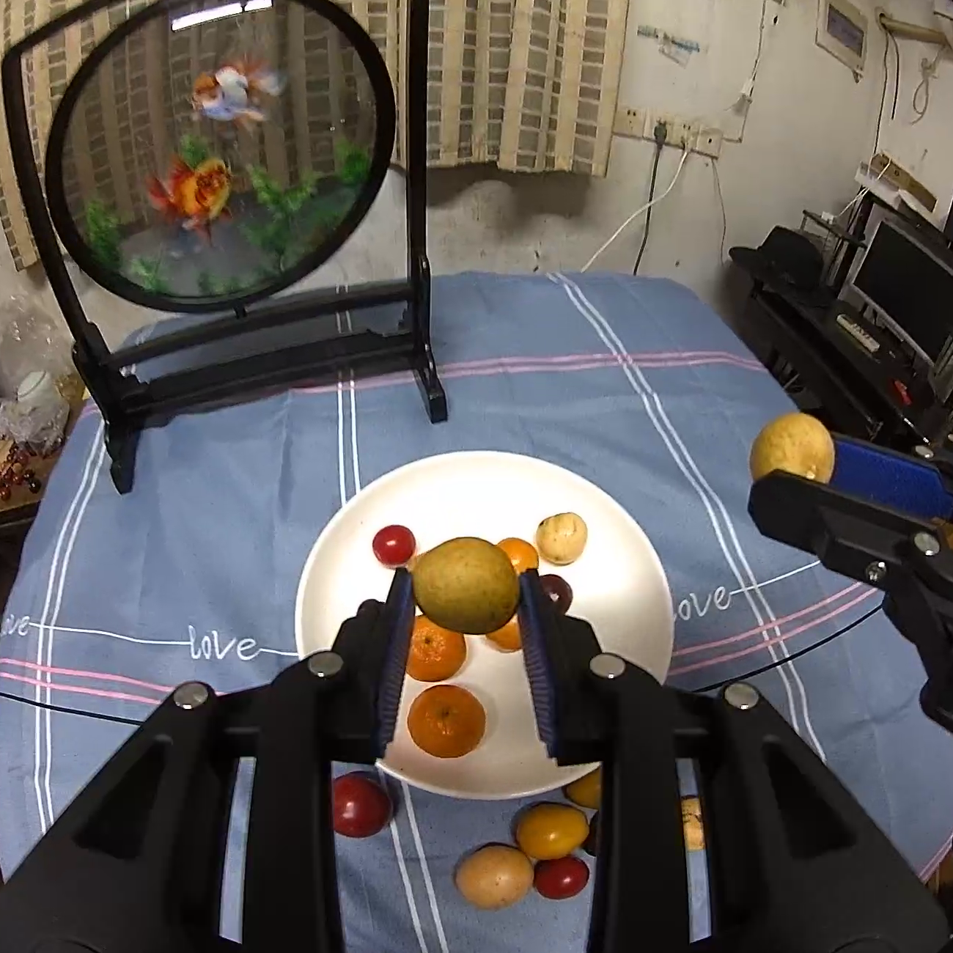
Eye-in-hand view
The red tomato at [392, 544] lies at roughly 31 cm from the camera.
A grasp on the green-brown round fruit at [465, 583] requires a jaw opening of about 3 cm.
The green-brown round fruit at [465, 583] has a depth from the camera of 11 cm.
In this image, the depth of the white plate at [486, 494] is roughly 36 cm.
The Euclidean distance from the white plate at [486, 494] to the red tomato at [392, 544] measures 9 cm.
